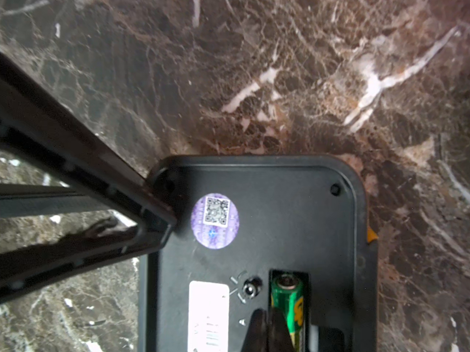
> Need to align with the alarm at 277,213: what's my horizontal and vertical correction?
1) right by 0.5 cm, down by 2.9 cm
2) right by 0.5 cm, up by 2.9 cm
2)
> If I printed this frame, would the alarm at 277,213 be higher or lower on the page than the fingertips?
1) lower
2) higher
2)
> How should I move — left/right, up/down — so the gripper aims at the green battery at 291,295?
right by 1.0 cm, up by 0.4 cm
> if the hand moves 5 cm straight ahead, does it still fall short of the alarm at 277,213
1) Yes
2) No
2)
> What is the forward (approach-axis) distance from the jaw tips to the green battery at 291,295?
0.7 cm
